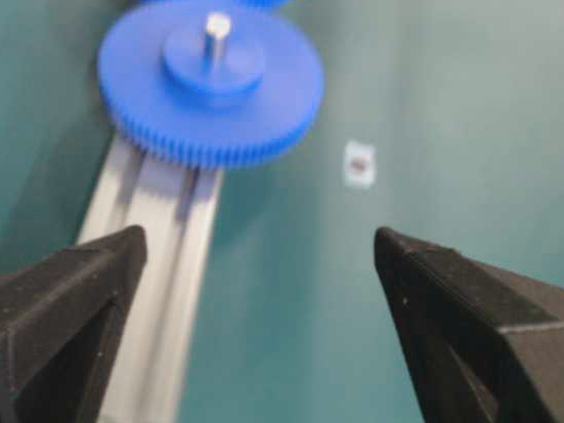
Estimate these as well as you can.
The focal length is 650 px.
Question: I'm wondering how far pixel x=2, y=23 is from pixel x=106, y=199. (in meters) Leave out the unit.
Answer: 0.180

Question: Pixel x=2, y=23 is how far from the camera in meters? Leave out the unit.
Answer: 0.426

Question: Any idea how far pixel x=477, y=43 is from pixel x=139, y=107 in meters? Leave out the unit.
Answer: 0.300

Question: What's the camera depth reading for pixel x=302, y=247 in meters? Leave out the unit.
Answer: 0.352

